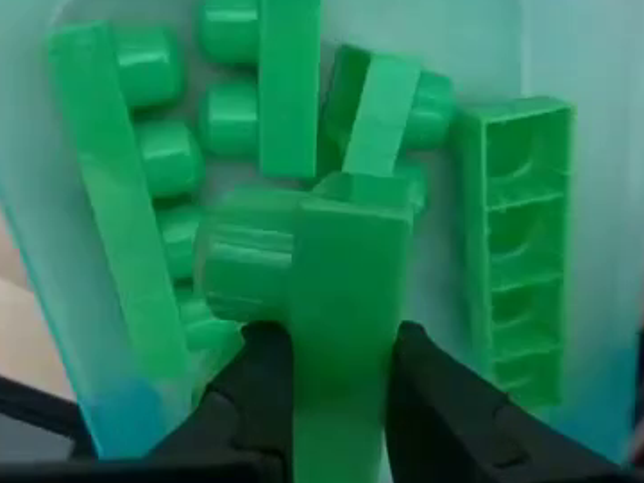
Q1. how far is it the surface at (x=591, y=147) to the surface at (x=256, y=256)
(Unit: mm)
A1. Around 206 mm, point to point.

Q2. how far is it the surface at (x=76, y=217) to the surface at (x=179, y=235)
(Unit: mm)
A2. Around 42 mm, point to point.

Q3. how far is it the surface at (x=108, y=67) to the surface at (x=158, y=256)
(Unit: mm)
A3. Around 62 mm, point to point.

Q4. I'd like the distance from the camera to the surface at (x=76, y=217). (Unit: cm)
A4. Its depth is about 20 cm.

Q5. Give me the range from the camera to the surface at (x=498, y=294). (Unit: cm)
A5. I'd estimate 22 cm.

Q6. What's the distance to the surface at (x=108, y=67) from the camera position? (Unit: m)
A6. That's 0.17 m.

